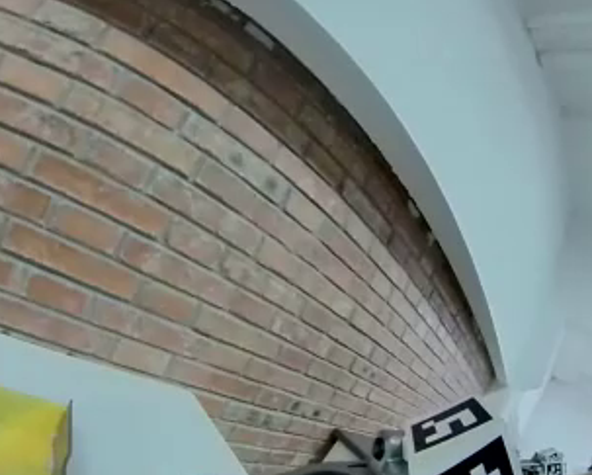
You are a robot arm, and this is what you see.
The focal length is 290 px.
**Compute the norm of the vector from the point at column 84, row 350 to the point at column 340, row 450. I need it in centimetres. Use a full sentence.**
The segment joining the point at column 84, row 350 and the point at column 340, row 450 has a length of 83.5cm.

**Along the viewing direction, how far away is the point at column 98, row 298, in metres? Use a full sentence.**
The range from the camera to the point at column 98, row 298 is 0.402m.

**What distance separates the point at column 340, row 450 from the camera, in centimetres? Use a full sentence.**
From where the picture was taken, the point at column 340, row 450 is about 80.8cm away.

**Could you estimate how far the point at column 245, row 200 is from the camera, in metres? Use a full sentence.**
Relative to the camera, the point at column 245, row 200 sits at a depth of 0.575m.

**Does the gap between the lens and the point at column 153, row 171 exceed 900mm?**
No

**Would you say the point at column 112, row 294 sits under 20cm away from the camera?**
No

